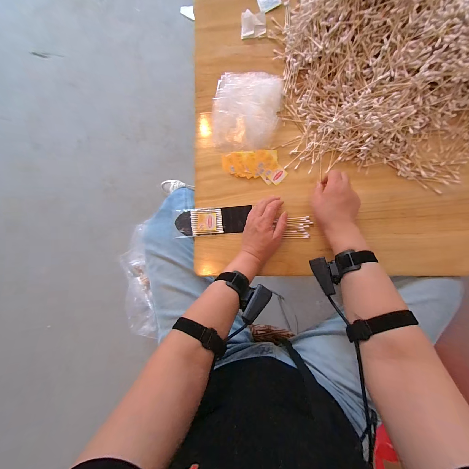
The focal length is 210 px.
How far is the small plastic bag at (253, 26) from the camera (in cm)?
52.0
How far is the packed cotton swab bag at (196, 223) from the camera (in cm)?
49.9
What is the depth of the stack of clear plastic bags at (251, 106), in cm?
48.7
